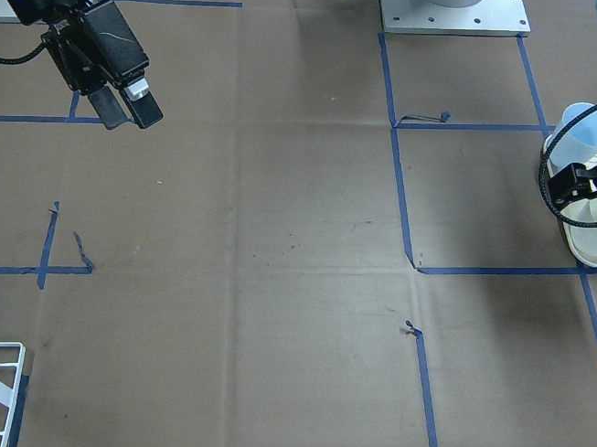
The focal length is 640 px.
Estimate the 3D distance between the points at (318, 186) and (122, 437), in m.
0.42
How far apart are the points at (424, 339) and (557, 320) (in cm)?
18.1
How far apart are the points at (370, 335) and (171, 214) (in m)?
0.32
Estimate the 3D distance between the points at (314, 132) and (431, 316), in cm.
32.3
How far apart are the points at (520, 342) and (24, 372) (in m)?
0.62
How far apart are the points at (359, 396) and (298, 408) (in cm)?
7.6
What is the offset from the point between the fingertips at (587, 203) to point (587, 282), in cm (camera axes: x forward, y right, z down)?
2.6, 1.2, 10.8
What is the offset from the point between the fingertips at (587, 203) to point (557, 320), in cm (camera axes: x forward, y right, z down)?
-0.4, -4.1, 15.4
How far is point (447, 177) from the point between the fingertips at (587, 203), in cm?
19.2
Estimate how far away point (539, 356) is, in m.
0.81
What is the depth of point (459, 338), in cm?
82.5
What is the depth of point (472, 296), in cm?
85.4
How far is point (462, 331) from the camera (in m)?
0.83
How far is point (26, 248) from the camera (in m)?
0.86
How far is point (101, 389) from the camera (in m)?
0.77
